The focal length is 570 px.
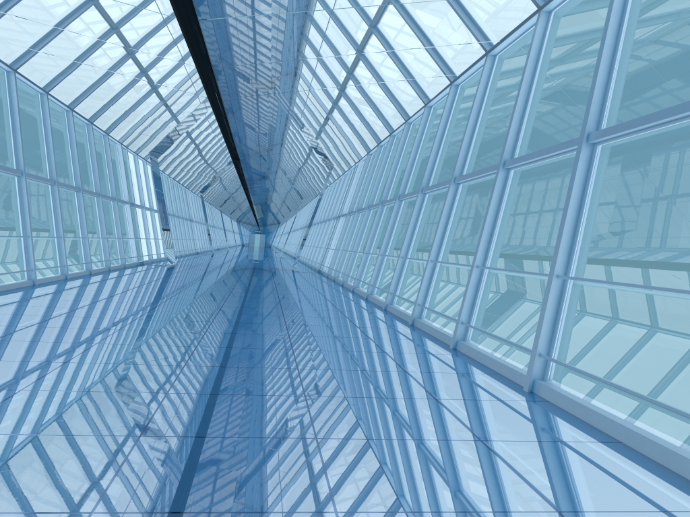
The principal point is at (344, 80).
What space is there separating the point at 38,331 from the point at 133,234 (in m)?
16.0

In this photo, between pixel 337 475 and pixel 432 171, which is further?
pixel 432 171

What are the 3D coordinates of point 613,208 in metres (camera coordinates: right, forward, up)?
(17.20, 36.55, -8.17)

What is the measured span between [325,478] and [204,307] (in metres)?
7.21

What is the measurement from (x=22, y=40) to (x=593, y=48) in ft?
131

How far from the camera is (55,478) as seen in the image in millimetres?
2634

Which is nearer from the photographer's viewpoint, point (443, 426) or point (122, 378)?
point (443, 426)

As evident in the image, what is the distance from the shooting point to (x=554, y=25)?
41283 millimetres

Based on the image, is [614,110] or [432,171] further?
[614,110]

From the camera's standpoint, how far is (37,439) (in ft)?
10.2

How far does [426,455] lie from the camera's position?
319 cm

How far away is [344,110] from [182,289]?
5244mm

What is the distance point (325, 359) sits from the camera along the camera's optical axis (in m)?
5.67

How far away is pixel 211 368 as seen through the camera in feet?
16.5

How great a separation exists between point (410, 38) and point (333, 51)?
1172 mm

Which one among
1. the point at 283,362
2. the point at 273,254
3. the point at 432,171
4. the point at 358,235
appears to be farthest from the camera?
the point at 273,254

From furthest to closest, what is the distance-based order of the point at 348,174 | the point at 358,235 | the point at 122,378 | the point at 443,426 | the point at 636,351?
the point at 636,351
the point at 348,174
the point at 358,235
the point at 122,378
the point at 443,426

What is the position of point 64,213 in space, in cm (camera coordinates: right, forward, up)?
(-1419, 2885, -669)

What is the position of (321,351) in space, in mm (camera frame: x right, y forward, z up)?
(-250, 6127, -2904)

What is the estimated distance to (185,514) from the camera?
7.75 ft

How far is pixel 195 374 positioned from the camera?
15.7 feet

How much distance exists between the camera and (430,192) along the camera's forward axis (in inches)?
429

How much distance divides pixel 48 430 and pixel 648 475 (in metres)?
3.33
